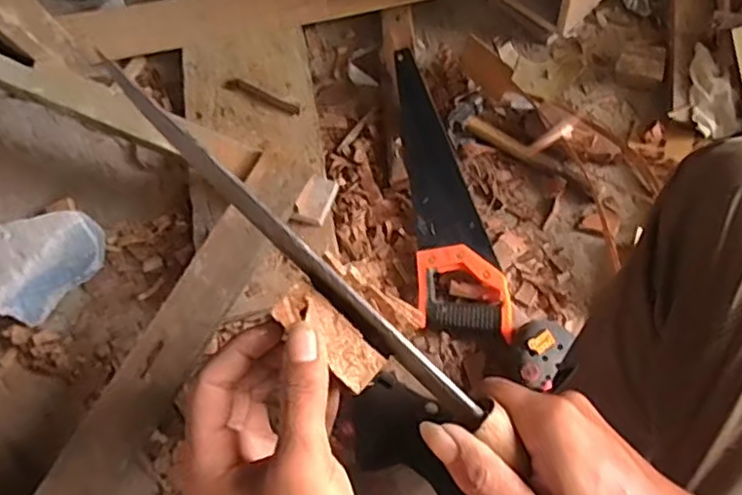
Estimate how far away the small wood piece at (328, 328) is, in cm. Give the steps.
Endpoints: (285, 295), (374, 379)
Actual size: about 5.9 cm
Apparent size = sqrt((374 - 285)^2 + (379 - 295)^2) = 122 px
Focal length: about 620 px
Distance from the camera = focal length * actual size / apparent size = 620 * 5.9 / 122 = 30.0 cm
